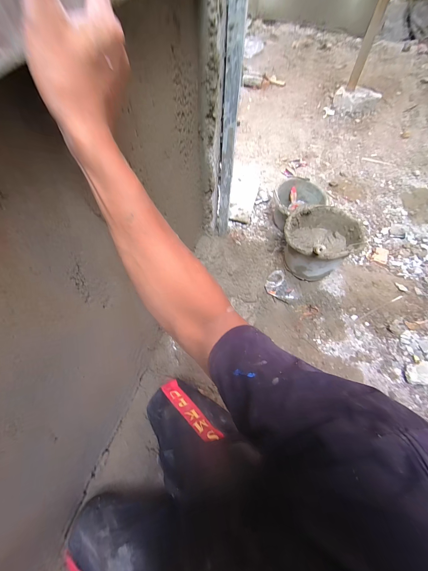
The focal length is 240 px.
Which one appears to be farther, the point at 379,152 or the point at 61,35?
the point at 379,152

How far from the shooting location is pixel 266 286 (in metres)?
0.96

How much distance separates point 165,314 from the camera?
29.0 centimetres

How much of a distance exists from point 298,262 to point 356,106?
4.615 feet

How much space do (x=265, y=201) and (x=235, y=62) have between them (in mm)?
706

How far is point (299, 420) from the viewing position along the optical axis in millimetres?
177

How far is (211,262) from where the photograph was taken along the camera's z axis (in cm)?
92.9

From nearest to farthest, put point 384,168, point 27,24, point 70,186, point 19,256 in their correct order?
1. point 27,24
2. point 19,256
3. point 70,186
4. point 384,168

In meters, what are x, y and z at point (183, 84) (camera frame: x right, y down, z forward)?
(-0.062, -0.411, 0.484)

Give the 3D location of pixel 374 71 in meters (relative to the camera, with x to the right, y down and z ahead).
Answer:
(1.314, -1.757, 1.949)

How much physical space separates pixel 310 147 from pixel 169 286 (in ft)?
5.14

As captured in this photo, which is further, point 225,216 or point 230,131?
point 225,216

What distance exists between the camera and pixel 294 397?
0.626 feet

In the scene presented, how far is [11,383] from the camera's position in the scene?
0.30 m

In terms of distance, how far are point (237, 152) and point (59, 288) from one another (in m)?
1.38

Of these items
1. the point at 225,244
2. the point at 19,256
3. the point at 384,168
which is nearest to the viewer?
the point at 19,256

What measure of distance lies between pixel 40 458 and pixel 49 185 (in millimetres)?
451

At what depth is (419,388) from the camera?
80.7 centimetres

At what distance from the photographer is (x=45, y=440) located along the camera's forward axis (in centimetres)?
41.0

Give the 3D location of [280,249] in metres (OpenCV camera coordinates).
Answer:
(0.301, -0.162, 1.072)

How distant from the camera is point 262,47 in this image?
2021mm

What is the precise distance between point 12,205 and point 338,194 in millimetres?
1415

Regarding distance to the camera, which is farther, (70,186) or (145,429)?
(145,429)
